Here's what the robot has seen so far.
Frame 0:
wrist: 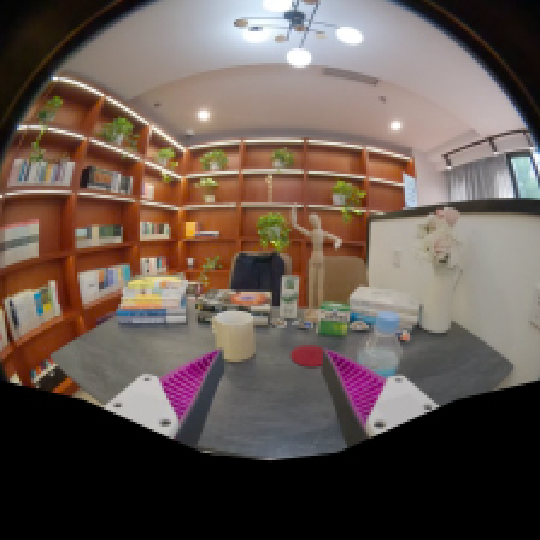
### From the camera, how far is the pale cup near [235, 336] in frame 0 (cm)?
Estimated at 39.9 centimetres.

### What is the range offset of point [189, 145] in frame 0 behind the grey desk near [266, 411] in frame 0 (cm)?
Depth difference is 209.0 centimetres.

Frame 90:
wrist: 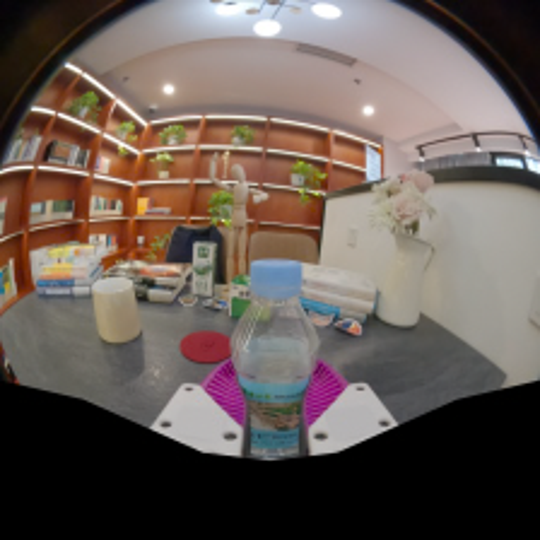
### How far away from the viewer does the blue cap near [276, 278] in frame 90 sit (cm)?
Around 9.8 centimetres.

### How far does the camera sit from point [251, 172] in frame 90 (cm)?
I'd say 231.1 centimetres.

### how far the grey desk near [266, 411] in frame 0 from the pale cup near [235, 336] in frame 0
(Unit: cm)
About 16.7 centimetres, straight-line.

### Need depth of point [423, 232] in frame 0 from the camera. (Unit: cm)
Roughly 52.3 centimetres.

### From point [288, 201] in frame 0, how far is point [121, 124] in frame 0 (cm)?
It comes to 212.4 centimetres.

